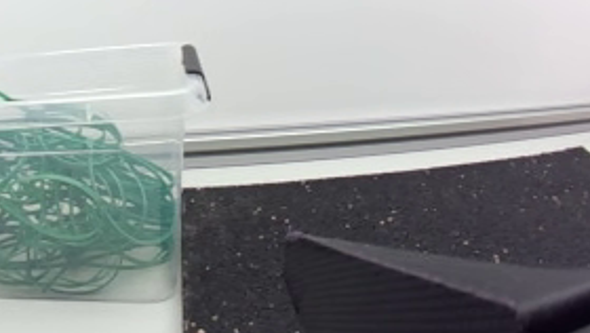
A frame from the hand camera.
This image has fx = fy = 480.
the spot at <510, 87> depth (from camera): 73.2 centimeters
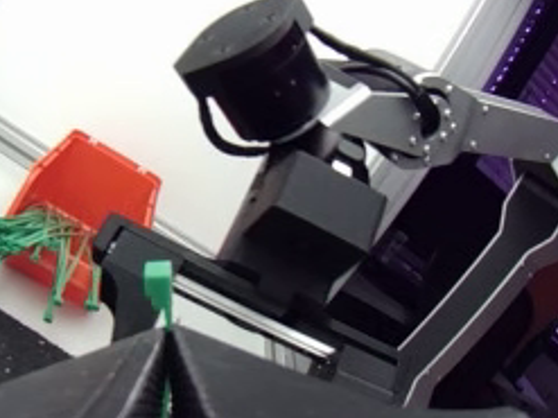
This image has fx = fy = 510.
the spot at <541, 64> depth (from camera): 243.4 centimeters
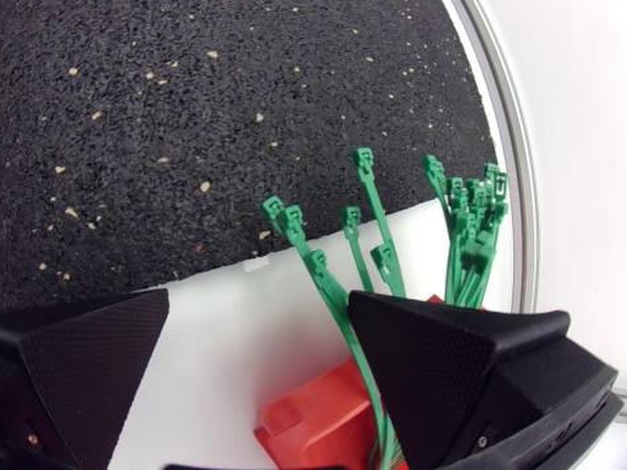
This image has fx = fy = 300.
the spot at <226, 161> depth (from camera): 13.5 centimeters
